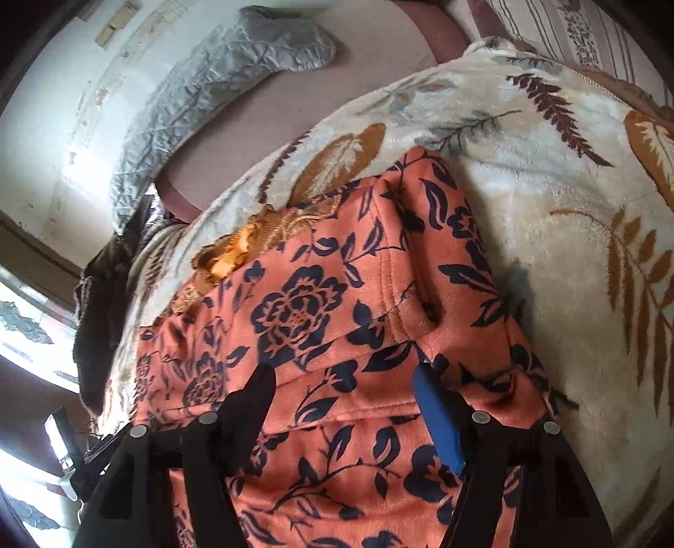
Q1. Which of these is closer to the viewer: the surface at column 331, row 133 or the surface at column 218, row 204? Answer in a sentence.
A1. The surface at column 331, row 133 is in front.

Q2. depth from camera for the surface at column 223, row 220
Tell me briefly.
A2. 38cm, roughly.

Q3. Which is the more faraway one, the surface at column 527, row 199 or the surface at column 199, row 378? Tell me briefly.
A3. The surface at column 199, row 378.

